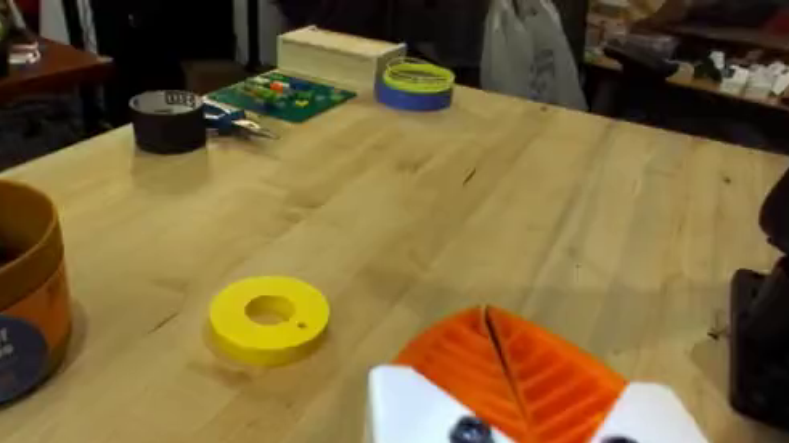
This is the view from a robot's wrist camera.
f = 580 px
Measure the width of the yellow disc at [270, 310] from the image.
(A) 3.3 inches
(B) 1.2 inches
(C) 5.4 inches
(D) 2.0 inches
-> (A) 3.3 inches
